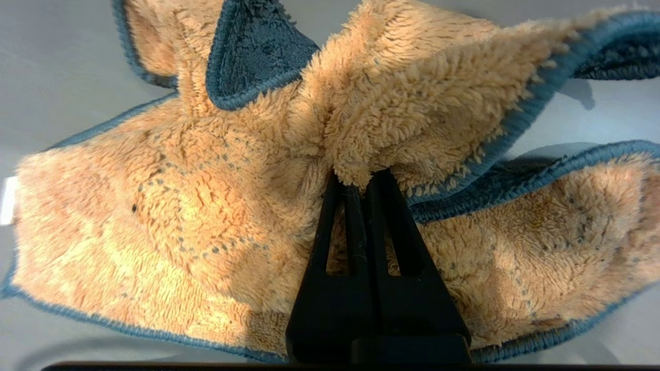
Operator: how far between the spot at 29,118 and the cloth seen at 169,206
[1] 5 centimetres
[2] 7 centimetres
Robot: [2]
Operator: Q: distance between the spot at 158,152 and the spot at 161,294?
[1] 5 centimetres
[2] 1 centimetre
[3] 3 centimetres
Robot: [1]
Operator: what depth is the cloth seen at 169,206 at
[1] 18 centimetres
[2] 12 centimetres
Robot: [2]
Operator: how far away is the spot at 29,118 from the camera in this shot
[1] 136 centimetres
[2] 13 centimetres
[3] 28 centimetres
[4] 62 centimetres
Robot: [2]
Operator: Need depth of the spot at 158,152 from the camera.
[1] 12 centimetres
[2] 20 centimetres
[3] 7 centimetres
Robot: [1]
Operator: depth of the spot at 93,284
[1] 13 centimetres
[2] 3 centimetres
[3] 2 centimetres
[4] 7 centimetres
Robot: [1]
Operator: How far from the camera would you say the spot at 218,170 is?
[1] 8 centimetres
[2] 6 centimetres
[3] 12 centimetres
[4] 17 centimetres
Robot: [3]
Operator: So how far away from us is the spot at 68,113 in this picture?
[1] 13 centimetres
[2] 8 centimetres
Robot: [1]
